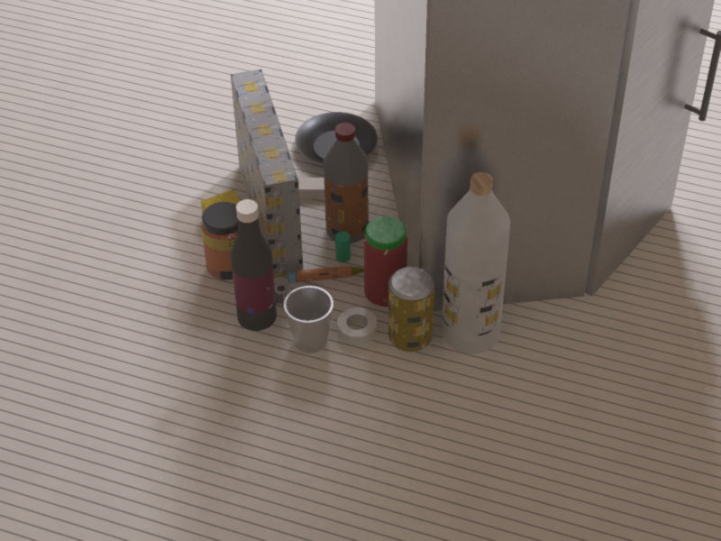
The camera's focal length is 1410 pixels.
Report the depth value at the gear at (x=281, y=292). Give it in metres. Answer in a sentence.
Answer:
The depth of the gear at (x=281, y=292) is 2.16 m.
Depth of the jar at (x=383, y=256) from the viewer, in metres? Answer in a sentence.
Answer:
The range from the camera to the jar at (x=383, y=256) is 2.08 m.
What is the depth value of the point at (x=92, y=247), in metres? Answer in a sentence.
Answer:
From the viewpoint of this photo, the point at (x=92, y=247) is 2.26 m away.
